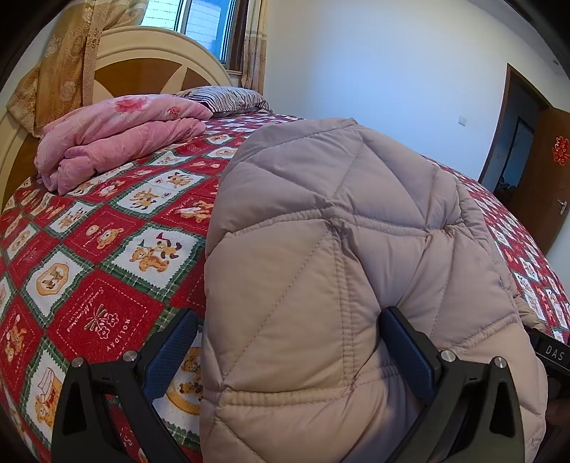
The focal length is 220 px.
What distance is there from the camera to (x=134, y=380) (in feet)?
0.157

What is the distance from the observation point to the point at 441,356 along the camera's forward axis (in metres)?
0.061

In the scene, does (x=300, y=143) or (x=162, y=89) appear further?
(x=162, y=89)

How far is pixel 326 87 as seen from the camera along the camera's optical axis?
1676mm

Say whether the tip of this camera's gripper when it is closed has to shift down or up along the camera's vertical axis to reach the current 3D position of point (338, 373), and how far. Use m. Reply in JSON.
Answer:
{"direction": "down", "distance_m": 0.021}

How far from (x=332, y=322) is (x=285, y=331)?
0.021 metres

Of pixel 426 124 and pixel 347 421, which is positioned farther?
pixel 426 124

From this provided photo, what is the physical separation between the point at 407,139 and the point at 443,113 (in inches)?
20.80

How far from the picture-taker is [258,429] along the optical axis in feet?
0.200

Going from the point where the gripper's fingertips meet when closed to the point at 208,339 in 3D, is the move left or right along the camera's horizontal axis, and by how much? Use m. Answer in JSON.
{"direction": "left", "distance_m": 0.035}

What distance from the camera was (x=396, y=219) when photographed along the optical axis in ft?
0.380

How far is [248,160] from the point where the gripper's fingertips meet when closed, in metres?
0.100

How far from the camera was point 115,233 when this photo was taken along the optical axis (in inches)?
8.08

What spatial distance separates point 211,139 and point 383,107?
1889 millimetres

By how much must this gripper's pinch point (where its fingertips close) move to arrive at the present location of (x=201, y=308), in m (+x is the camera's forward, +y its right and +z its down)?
(0.031, -0.069, 0.016)

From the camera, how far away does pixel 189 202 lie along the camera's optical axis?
285 mm

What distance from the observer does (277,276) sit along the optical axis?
0.313ft

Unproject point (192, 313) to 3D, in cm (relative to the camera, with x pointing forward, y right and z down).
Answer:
(10.6, -5.1, 3.7)

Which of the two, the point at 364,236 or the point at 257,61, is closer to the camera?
the point at 364,236

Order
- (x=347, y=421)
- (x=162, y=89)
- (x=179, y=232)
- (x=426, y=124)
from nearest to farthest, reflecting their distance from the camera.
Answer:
(x=347, y=421)
(x=179, y=232)
(x=162, y=89)
(x=426, y=124)

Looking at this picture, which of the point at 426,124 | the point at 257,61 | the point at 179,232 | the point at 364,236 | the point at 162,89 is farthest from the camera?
the point at 426,124

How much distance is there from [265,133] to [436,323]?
0.583 feet

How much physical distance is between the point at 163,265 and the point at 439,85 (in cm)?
249.7

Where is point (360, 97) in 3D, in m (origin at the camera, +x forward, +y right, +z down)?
(1.659, 0.698, -1.413)

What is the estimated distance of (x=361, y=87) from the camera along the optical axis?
159.6cm

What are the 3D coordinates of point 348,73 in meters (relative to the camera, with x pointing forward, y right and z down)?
(1.543, 0.577, -1.615)

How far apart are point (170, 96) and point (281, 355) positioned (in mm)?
711
